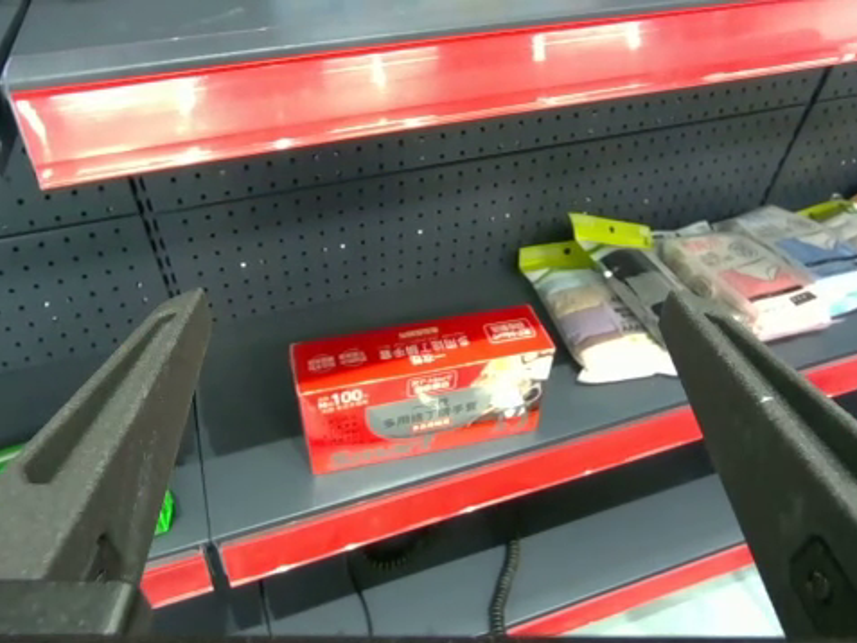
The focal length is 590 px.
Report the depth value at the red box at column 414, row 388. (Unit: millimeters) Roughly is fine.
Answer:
527mm
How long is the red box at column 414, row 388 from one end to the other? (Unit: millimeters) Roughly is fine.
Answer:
231mm
